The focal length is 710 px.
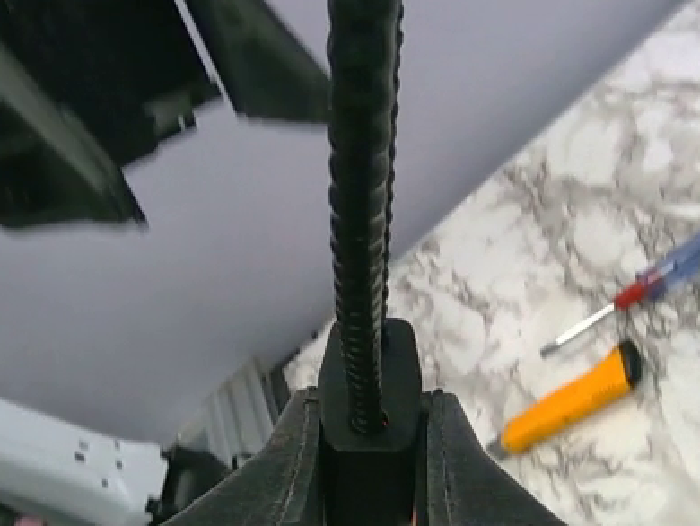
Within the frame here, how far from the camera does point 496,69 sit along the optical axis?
2.650 ft

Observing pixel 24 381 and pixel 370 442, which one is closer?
pixel 370 442

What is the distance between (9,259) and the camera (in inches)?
29.89

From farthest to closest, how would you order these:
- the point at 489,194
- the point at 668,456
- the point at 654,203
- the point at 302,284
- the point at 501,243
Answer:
the point at 302,284 > the point at 489,194 > the point at 501,243 > the point at 654,203 > the point at 668,456

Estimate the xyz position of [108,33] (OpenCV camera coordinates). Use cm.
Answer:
(-8.0, -7.6, 24.7)

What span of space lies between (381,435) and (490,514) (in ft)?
0.125

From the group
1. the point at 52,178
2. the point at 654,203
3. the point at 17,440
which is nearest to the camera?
the point at 52,178

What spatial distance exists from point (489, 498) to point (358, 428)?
0.034 metres

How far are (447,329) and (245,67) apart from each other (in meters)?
0.496

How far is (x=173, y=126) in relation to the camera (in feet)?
0.872

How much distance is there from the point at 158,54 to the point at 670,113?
0.565 meters

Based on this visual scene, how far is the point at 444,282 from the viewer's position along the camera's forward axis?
0.738 meters

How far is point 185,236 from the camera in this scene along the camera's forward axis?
798 millimetres

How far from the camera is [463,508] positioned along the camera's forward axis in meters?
0.081

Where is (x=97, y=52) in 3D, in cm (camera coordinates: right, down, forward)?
(-8.3, -6.9, 24.7)

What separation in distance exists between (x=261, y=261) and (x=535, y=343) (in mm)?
361

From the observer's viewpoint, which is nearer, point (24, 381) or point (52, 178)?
point (52, 178)

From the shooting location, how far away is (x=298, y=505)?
87mm

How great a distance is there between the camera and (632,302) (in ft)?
1.785

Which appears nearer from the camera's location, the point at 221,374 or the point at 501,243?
the point at 501,243

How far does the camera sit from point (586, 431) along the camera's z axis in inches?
20.04

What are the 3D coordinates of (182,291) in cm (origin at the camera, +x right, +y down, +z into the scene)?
(-19.1, 3.4, 82.7)

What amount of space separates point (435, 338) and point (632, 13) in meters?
0.464
